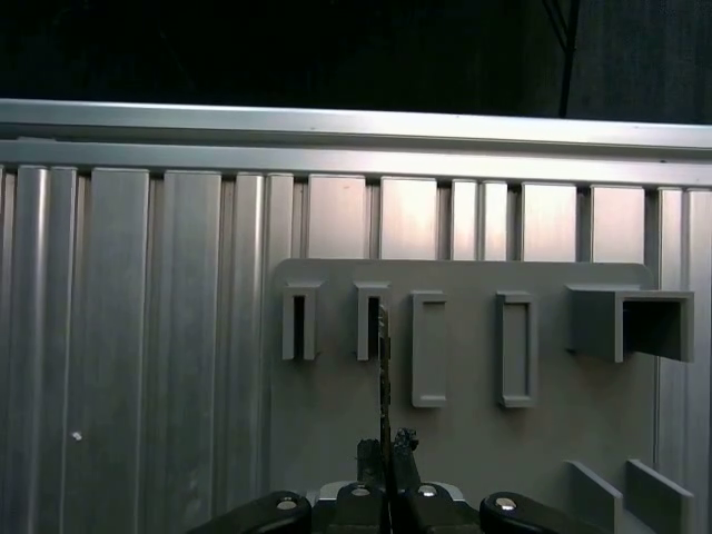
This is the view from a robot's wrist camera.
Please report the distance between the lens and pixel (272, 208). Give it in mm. ~243 millimeters
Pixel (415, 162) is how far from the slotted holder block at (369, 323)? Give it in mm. ~93 millimeters
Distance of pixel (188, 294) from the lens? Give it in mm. ~240 millimeters
